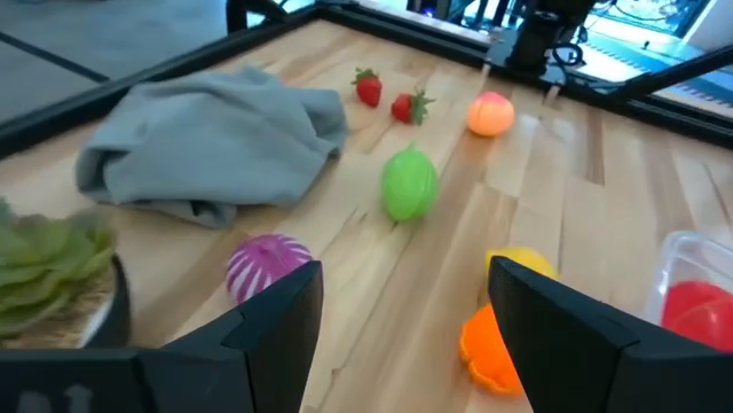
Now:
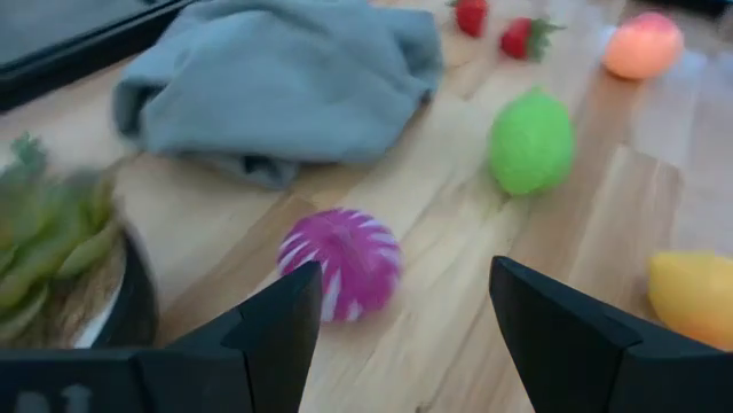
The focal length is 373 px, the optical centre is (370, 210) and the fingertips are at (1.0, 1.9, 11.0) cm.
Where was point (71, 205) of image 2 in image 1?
[82, 233]
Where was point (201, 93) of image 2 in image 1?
[158, 156]
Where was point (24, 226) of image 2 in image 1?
[51, 244]
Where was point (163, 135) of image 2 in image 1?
[126, 188]
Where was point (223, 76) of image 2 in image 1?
[176, 143]
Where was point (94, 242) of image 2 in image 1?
[98, 258]
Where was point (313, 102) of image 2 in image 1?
[246, 160]
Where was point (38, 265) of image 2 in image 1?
[62, 272]
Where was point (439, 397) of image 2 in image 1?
[348, 362]
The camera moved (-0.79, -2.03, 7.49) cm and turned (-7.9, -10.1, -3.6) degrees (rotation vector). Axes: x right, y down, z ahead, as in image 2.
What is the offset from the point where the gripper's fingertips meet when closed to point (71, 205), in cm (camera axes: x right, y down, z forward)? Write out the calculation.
Match in image 1: (82, 233)
Lens distortion: small
With the camera's turn undone = (82, 233) rotated by (7.9, 10.1, 3.6) degrees = (175, 167)
Disparity in x = 175 - 71 = 104 px
Pixels from centre = 175 - 370 = -195 px
Depth = (focal length * move right - pixels from centre * move ahead) / disparity = (373 * (-0.79) - (-195) * 7.49) / 104 = (-294.67 - (-1460.55)) / 104 = 1165.88 / 104 = 11.2 cm
Right of the camera = (x - centre x) * depth / focal length = (71 - 370) * 11.2 / 373 = -9.0 cm
Down from the camera = (y - centre y) * depth / focal length = (205 - 210) * 11.2 / 373 = -0.2 cm
From the fingertips = (right, down, depth) - fingertips = (-9.0, -0.2, 11.2) - (1.0, 1.9, 11.0) = (-10.0, -2.1, 0.2) cm
If I closed now, would that point be between the fingertips? no
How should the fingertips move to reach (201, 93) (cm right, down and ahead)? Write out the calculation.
Match in image 1: (158, 156)
Lens distortion: small
With the camera's turn undone = (158, 156) rotated by (7.9, 10.1, 3.6) degrees = (238, 98)
Disparity in x = 238 - 201 = 37 px
Pixels from centre = 238 - 370 = -132 px
Depth = (focal length * move right - pixels from centre * move ahead) / disparity = (373 * (-0.79) - (-132) * 7.49) / 37 = (-294.67 - (-988.68)) / 37 = 694.01 / 37 = 18.8 cm
Right of the camera = (x - centre x) * depth / focal length = (201 - 370) * 18.8 / 373 = -8.5 cm
Down from the camera = (y - centre y) * depth / focal length = (93 - 210) * 18.8 / 373 = -5.9 cm
From the fingertips = (right, down, depth) - fingertips = (-8.5, -5.9, 18.8) - (1.0, 1.9, 11.0) = (-9.5, -7.8, 7.8) cm
If I closed now, would that point be between the fingertips? no
